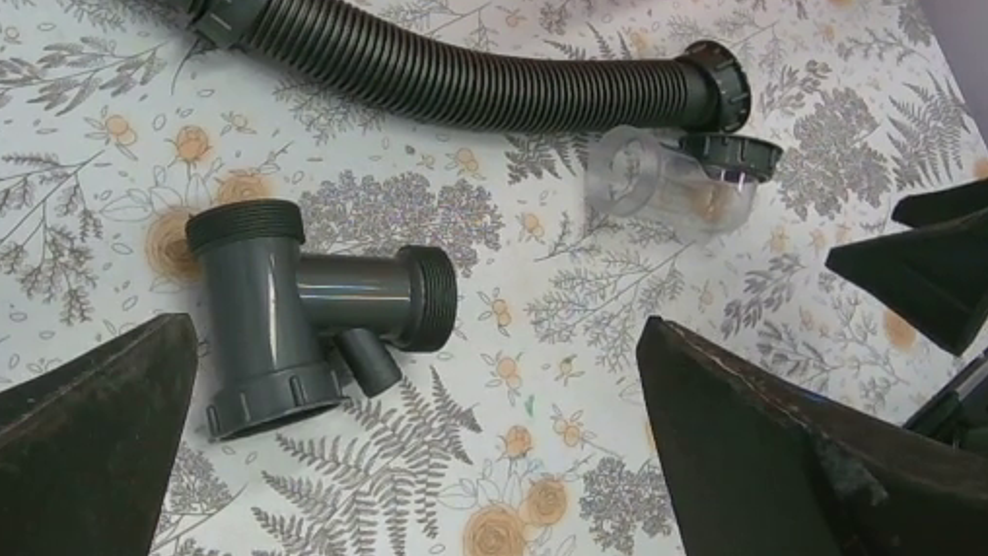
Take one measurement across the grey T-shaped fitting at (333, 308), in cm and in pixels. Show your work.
Actual size ~ 12.0 cm
Edges: (212, 322), (456, 295)
Size in pixels = sqrt((456 - 212)**2 + (322 - 295)**2) = 245 px
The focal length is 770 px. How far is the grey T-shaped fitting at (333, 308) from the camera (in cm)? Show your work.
Depth = focal length * actual size / size in pixels = 770 * 12.0 / 245 = 37.7 cm
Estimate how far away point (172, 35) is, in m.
0.417
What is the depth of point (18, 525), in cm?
8.7
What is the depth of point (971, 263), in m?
0.354
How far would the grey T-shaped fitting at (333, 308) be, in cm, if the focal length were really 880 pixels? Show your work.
Depth = focal length * actual size / size in pixels = 880 * 12.0 / 245 = 43.1 cm
